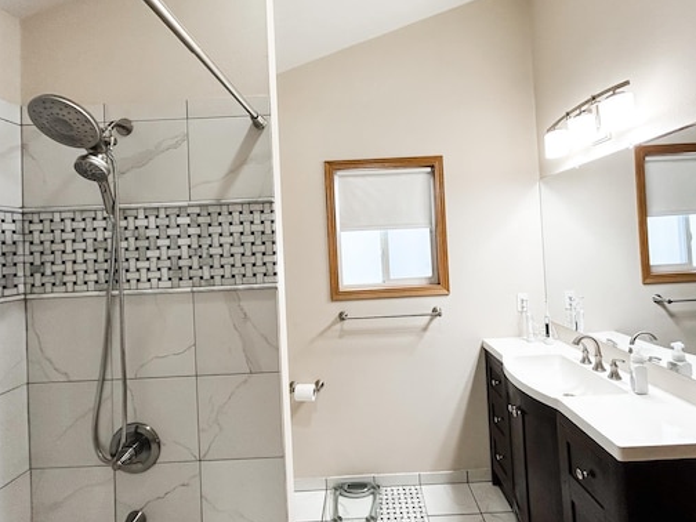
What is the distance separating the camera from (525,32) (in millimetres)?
2696

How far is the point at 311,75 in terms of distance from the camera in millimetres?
2739

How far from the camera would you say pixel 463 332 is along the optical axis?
2741mm

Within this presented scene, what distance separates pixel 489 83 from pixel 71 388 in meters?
2.72

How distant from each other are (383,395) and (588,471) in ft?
4.81

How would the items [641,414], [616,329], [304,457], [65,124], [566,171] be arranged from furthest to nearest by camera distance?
[304,457]
[566,171]
[616,329]
[641,414]
[65,124]

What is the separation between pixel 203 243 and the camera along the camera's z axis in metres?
1.52

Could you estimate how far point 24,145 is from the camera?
4.97 feet

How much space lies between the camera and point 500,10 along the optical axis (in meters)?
2.69

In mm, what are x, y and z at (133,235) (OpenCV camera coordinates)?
(-743, -93, 1514)

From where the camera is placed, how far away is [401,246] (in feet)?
9.31

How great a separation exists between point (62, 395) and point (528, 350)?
7.20 feet

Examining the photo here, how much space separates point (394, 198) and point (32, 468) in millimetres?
2170

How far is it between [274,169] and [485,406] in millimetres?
2089

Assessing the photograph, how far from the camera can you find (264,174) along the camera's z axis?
1.51m

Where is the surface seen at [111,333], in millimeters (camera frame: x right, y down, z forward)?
(-802, 242, 1504)

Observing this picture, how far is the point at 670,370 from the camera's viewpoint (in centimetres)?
161

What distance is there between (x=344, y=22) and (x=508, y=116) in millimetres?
1191

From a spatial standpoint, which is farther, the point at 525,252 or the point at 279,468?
the point at 525,252

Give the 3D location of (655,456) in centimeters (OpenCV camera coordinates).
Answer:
(88, 55, 122)

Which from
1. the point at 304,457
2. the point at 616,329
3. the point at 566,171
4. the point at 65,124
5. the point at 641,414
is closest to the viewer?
the point at 65,124

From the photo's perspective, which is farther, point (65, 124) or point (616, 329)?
point (616, 329)

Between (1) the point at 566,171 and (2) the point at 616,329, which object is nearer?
(2) the point at 616,329
